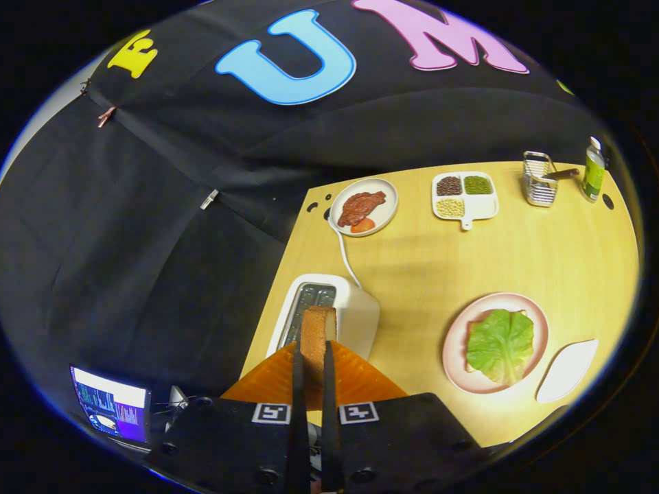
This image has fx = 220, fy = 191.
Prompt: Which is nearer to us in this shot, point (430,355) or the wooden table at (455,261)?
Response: The closer one is point (430,355).

